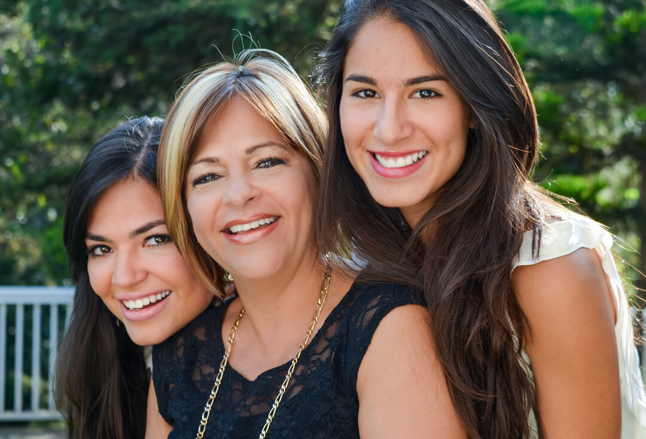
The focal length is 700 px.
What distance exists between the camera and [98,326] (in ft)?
10.1

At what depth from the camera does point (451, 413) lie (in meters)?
2.02

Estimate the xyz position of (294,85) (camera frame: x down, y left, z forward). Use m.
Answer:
(-0.49, 0.10, 2.59)

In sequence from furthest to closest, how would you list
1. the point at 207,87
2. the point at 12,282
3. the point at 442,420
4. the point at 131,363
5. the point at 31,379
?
the point at 12,282
the point at 31,379
the point at 131,363
the point at 207,87
the point at 442,420

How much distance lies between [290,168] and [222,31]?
16.1 ft

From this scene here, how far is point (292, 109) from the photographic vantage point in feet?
8.19

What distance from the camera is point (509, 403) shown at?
2.17 m

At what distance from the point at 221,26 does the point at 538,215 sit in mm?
5394

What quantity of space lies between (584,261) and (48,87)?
7099 millimetres

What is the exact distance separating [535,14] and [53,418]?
618 centimetres

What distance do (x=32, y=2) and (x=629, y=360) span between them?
6.74 metres

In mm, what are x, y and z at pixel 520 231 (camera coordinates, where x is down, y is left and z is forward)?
(38, -620, 2205)

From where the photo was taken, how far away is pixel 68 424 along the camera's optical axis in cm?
312

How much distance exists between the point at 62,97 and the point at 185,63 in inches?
62.3

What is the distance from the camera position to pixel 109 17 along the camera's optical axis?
7.17 m

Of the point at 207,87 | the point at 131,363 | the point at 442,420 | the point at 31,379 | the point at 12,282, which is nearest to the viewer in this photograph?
the point at 442,420

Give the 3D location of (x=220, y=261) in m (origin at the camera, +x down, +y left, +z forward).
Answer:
(0.15, 0.37, 2.52)

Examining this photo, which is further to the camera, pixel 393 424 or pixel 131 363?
pixel 131 363

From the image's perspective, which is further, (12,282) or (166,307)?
(12,282)

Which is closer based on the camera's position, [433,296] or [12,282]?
[433,296]

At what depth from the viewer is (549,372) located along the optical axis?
6.98ft

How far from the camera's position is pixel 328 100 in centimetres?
261

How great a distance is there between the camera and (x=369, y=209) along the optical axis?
8.66 feet
